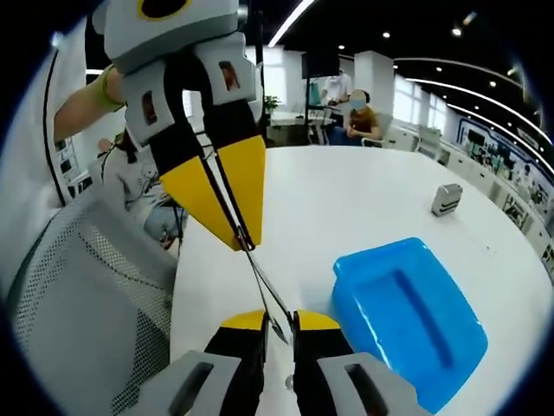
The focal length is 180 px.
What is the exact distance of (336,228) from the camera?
0.893 feet

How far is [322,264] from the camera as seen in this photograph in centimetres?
21.6

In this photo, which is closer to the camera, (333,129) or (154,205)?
(154,205)

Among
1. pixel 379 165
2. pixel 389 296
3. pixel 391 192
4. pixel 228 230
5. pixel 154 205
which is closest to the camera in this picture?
pixel 228 230

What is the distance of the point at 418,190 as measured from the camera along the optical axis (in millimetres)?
392

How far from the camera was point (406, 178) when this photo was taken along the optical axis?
45.2cm

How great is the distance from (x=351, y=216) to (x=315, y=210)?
6.5cm

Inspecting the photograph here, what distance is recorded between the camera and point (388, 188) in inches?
15.24

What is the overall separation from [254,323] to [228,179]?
0.07m

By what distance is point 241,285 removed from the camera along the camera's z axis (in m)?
0.19

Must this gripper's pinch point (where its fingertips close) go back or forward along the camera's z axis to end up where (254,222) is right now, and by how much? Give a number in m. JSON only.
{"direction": "back", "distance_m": 0.048}

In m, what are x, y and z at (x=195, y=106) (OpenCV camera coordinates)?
(-1.799, -2.486, 3.056)

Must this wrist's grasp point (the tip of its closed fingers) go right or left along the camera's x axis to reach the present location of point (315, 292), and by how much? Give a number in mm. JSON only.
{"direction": "right", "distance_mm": 36}

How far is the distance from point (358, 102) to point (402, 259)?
1.89m

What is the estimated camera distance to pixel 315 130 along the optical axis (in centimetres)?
202.7

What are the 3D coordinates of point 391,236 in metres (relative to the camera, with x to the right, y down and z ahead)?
(0.180, 0.023, 0.252)

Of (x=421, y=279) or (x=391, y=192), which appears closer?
(x=421, y=279)

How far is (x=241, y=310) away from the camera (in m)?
0.17

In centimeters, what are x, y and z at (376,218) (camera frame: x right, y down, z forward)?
(17.1, -0.5, 29.0)

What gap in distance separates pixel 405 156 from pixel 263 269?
855 millimetres

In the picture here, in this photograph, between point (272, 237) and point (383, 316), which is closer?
point (383, 316)

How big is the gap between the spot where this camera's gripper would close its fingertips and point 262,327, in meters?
0.05

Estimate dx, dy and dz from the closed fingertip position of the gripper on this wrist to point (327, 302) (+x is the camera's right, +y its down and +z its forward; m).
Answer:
(0.047, 0.023, 0.049)

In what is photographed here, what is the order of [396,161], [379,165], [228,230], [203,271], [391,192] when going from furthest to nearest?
1. [396,161]
2. [379,165]
3. [391,192]
4. [203,271]
5. [228,230]

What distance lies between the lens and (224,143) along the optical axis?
6.9cm

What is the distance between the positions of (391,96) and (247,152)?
4.17 metres

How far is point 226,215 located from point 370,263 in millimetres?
154
